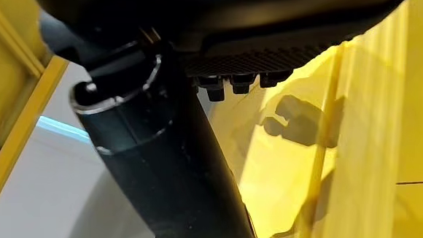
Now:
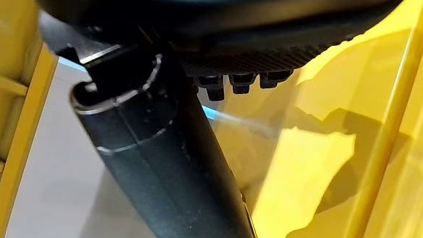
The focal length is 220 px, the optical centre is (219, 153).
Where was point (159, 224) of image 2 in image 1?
on the gripper
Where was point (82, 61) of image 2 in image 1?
on the gripper
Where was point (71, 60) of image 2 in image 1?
on the gripper
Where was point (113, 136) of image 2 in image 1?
on the gripper
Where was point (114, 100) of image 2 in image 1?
on the gripper
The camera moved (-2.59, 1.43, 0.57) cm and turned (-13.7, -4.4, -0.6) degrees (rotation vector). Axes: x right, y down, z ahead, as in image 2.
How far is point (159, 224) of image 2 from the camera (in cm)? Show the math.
In image 1: it moves with the camera, so can't triangulate
Estimated depth ≈ 6.4 cm
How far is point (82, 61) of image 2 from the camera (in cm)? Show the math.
In image 1: it moves with the camera, so can't triangulate
Estimated depth ≈ 4.7 cm
